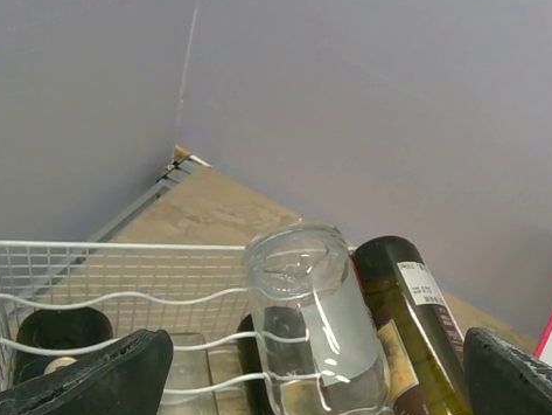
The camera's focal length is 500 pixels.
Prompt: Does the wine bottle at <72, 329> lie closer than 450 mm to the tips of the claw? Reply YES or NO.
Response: YES

